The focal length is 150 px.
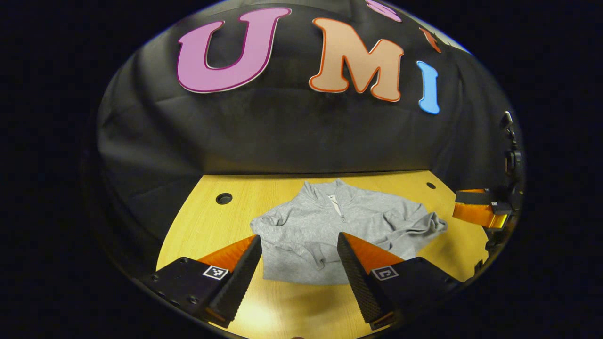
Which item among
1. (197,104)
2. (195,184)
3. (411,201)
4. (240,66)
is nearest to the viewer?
(240,66)

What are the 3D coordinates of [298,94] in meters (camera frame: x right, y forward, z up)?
(-0.008, 0.338, 0.227)

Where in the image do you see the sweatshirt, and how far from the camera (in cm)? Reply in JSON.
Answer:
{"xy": [346, 226], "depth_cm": 34.8}

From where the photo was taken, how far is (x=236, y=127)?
0.382 meters

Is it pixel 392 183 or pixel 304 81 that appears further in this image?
pixel 392 183

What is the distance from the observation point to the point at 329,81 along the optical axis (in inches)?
12.39

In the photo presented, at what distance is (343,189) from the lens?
1.470 feet

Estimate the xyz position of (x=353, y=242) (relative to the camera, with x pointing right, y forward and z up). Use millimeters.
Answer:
(47, 119, -72)

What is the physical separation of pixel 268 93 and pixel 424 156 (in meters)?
0.679

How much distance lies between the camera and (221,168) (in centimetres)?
47.8

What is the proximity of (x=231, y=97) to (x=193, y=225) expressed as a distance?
1.311 ft

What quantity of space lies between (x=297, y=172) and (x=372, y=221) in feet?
0.987

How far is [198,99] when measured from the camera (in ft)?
0.973

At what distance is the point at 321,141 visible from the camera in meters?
0.442

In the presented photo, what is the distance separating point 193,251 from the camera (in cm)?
24.2

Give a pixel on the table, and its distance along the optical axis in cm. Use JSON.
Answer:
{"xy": [207, 221], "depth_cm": 32.8}

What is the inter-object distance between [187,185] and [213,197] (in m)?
0.189

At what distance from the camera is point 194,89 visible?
0.891 feet

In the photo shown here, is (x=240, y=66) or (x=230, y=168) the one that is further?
(x=230, y=168)
